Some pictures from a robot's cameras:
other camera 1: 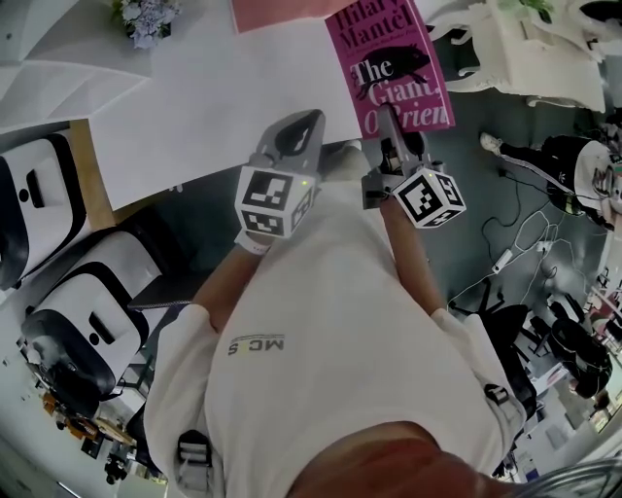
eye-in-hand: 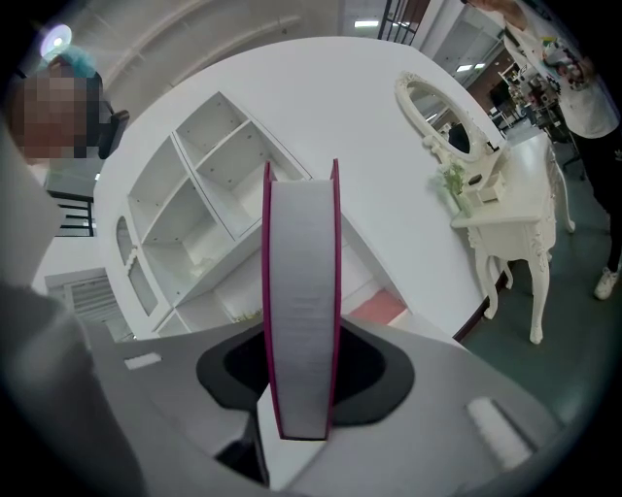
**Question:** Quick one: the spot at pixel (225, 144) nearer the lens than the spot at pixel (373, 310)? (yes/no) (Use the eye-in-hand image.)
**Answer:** Yes

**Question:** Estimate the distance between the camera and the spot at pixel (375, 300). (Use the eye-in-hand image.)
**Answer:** 588 mm

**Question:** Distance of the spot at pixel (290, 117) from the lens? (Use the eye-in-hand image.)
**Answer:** 624 mm

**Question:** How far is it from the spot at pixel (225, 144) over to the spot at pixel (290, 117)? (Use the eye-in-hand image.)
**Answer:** 421 mm

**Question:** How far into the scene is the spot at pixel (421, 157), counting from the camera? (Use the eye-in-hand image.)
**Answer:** 609 mm

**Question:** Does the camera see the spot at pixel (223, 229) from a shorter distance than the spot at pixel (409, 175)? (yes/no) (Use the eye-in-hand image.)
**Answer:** Yes

